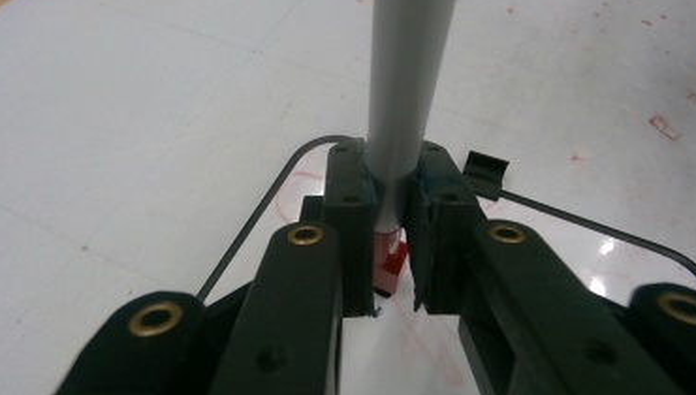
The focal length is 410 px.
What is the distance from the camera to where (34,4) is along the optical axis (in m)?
0.24

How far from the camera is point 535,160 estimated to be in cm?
16.9

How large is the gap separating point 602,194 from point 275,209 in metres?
0.13

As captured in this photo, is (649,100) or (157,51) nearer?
(649,100)

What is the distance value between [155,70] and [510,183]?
0.18 m

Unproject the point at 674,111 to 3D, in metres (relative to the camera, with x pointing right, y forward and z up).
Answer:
(0.150, 0.180, 0.039)

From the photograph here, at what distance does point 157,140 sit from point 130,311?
0.14 metres

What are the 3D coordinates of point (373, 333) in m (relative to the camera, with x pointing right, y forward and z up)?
(0.008, 0.131, -0.044)

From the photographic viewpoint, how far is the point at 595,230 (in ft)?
0.49

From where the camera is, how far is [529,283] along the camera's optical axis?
0.198ft

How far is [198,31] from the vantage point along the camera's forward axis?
0.735 feet

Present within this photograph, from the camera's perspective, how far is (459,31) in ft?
0.71

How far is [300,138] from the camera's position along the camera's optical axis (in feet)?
0.59

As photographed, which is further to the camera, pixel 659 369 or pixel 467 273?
pixel 467 273

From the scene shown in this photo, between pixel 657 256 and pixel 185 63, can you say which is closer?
pixel 657 256

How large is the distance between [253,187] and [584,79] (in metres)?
0.16

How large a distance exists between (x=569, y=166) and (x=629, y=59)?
8.3cm

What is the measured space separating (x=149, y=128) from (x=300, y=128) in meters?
0.07

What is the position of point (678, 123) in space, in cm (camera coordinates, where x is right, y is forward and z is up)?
(14.8, 17.7, 3.3)

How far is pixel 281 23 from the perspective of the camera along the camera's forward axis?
0.738ft

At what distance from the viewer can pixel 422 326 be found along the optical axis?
132mm

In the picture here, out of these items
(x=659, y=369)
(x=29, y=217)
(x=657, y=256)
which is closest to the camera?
(x=659, y=369)

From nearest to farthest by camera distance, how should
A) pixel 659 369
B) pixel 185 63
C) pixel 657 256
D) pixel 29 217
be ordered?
pixel 659 369 < pixel 657 256 < pixel 29 217 < pixel 185 63
